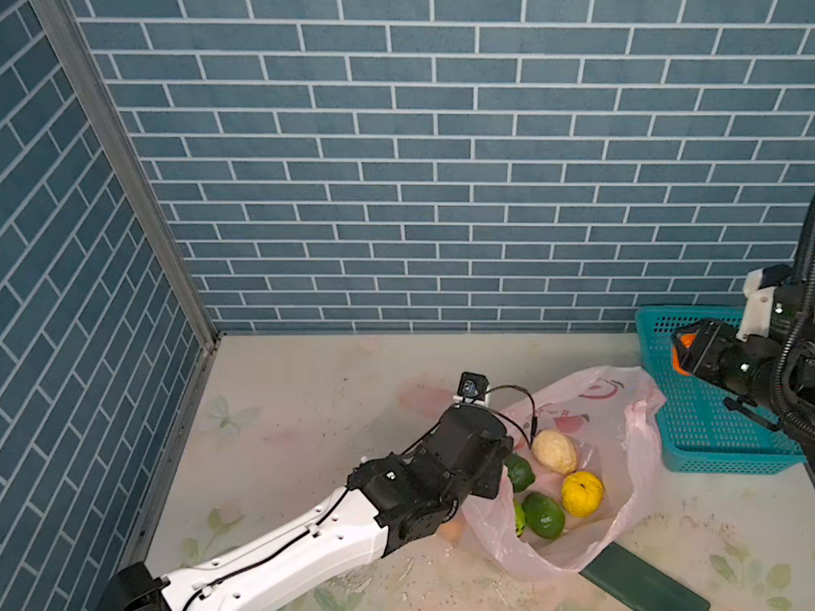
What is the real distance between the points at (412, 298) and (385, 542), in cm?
74.9
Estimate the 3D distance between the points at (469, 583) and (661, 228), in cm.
71.5
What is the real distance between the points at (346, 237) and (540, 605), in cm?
72.6
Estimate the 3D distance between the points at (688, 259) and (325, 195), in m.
0.698
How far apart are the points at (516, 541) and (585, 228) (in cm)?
61.2
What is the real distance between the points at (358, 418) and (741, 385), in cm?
70.1
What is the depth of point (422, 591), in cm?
89.4
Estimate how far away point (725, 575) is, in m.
0.916
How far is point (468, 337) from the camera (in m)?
1.276
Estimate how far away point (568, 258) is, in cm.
114.4
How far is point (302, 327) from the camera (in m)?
1.275
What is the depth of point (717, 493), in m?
1.001
